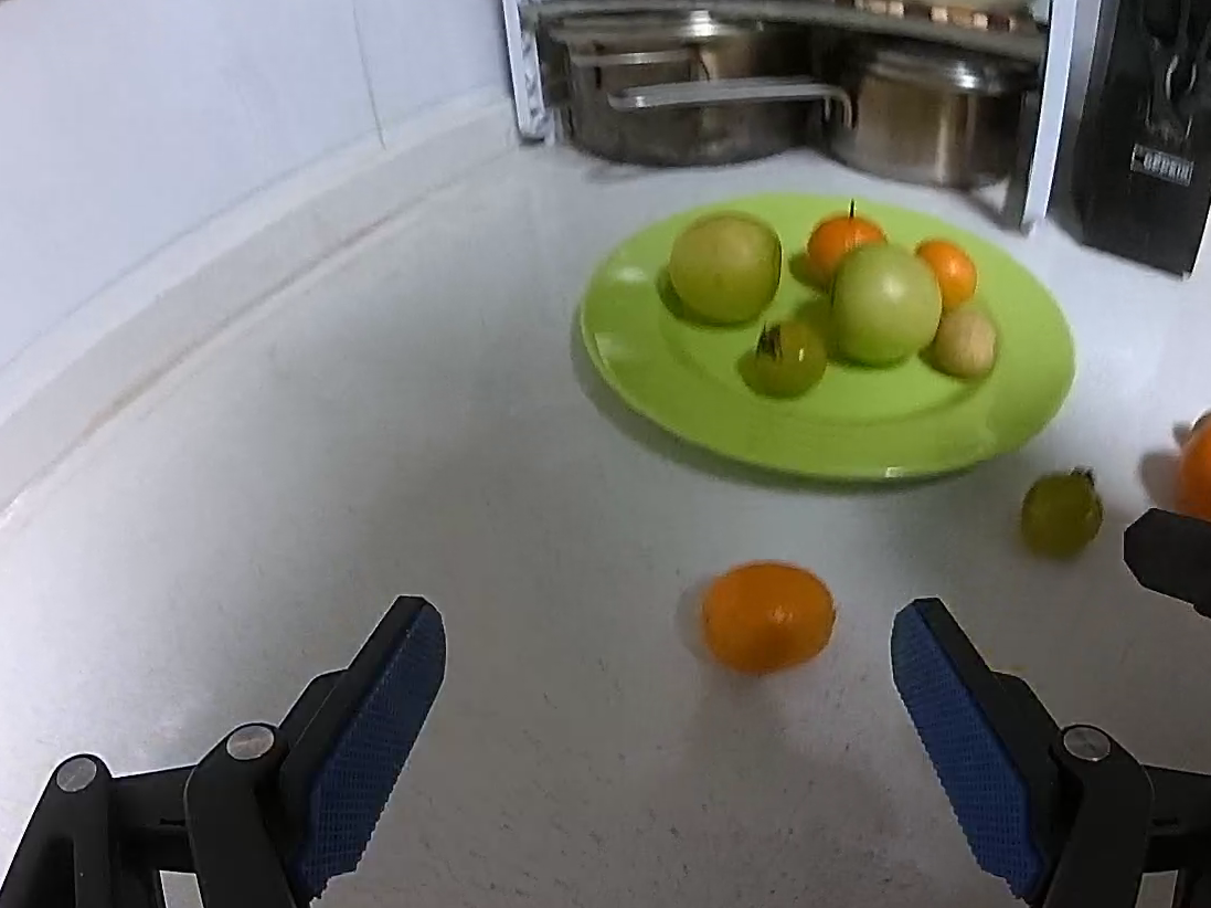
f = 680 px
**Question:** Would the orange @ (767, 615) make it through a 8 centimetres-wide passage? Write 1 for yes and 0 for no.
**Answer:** 1

